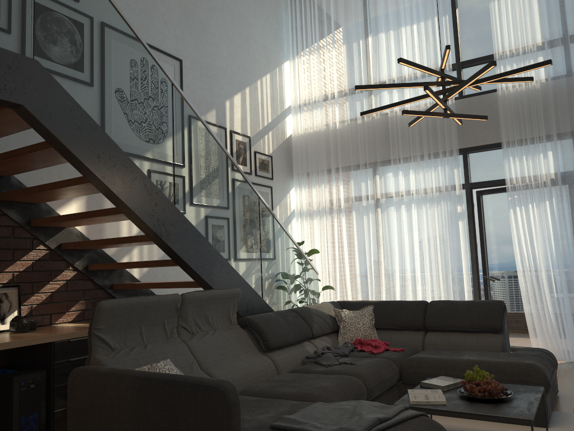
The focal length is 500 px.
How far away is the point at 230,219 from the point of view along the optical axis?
158 inches

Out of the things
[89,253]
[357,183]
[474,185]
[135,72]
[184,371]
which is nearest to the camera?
[184,371]

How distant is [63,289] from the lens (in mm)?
3973

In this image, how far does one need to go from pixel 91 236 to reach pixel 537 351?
12.3 feet

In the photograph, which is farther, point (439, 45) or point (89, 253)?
point (439, 45)

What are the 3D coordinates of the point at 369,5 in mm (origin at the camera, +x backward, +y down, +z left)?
(-6744, -2840, -1114)

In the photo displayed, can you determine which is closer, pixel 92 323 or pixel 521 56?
pixel 92 323

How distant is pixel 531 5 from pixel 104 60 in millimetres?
4862

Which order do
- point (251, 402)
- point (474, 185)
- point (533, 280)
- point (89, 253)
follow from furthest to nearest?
point (474, 185) > point (533, 280) > point (89, 253) > point (251, 402)

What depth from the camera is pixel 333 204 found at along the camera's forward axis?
675 cm

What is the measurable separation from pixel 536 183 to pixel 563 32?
1.71 m

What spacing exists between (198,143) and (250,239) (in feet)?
3.11

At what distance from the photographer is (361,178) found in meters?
6.57

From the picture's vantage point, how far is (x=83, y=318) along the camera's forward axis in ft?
13.5

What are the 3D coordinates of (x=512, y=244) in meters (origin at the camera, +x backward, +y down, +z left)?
(-5.98, 0.35, -2.71)

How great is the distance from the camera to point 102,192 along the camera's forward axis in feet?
9.92

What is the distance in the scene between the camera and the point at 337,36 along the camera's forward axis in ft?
22.6

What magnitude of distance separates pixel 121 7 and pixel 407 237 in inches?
161

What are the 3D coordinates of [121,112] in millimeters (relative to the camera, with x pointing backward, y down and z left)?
(-3159, -654, 1053)

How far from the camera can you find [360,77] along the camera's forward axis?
22.4 ft

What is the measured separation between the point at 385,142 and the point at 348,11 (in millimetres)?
1956

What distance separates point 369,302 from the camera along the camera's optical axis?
484cm

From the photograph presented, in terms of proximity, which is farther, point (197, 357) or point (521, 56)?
point (521, 56)
